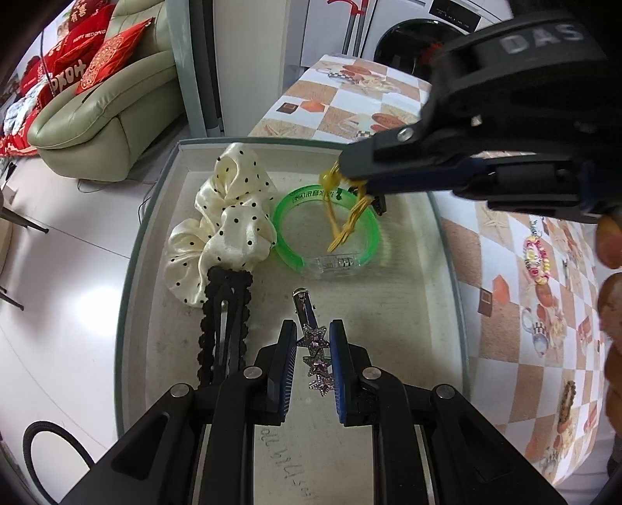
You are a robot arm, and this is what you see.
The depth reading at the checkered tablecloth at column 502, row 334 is 16.9 cm.
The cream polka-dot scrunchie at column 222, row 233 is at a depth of 12.3 cm.
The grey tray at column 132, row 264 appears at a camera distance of 11.5 cm.
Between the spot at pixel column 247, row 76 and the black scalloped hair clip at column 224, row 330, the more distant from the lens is the spot at pixel column 247, row 76.
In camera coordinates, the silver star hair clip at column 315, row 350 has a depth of 12.3 cm.
